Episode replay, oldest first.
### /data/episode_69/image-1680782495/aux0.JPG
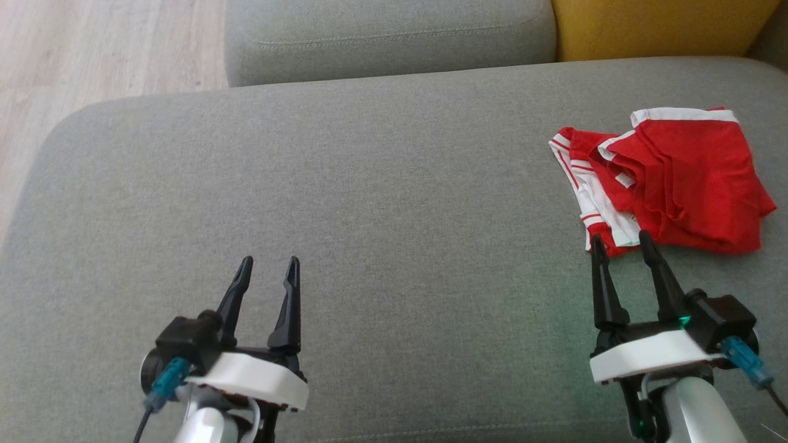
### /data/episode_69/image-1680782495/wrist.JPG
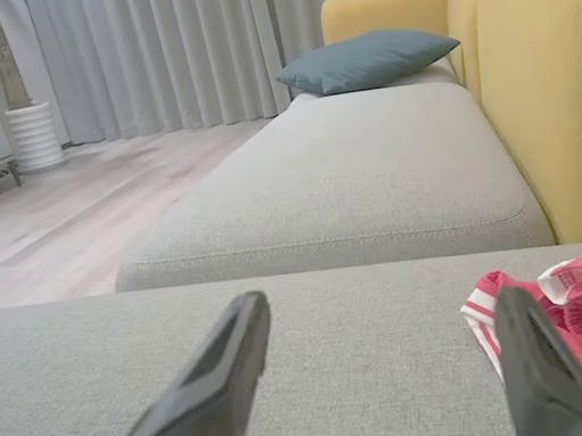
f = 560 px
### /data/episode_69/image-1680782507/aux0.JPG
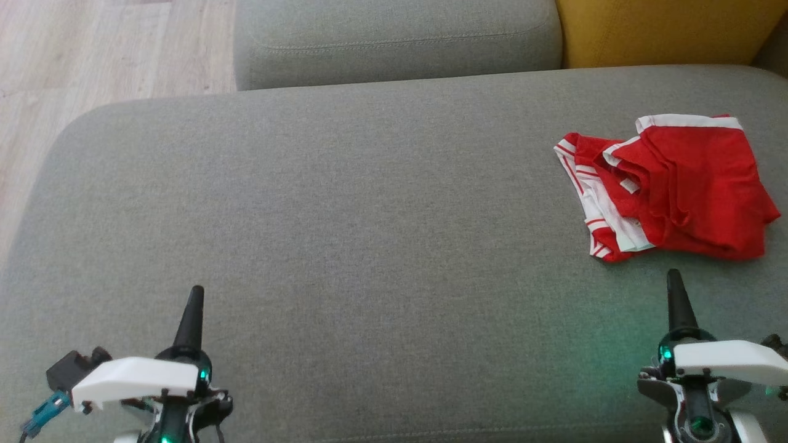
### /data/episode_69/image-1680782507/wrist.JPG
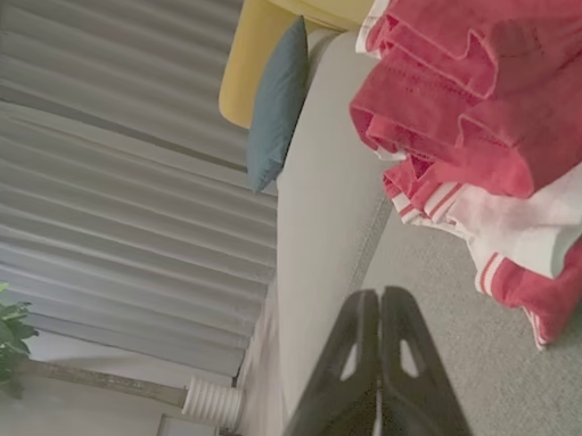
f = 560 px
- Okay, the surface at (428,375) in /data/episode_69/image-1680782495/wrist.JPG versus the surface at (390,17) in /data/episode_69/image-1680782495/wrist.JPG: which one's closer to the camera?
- The closer one is the surface at (428,375) in /data/episode_69/image-1680782495/wrist.JPG.
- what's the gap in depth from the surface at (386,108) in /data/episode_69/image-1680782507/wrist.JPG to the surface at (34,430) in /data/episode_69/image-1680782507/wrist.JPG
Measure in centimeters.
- The surface at (34,430) in /data/episode_69/image-1680782507/wrist.JPG is 317 centimetres farther back.
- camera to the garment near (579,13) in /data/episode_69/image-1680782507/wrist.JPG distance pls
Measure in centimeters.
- 15 centimetres from the camera.
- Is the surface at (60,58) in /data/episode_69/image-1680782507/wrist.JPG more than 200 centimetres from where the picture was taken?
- Yes
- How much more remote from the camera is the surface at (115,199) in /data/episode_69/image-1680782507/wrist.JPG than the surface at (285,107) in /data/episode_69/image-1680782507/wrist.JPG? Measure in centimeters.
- The surface at (115,199) in /data/episode_69/image-1680782507/wrist.JPG is farther by 238 centimetres.
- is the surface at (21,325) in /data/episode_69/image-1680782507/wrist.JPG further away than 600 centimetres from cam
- No
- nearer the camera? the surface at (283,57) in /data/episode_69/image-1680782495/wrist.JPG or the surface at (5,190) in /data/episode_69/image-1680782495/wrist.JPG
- I'd say the surface at (5,190) in /data/episode_69/image-1680782495/wrist.JPG.
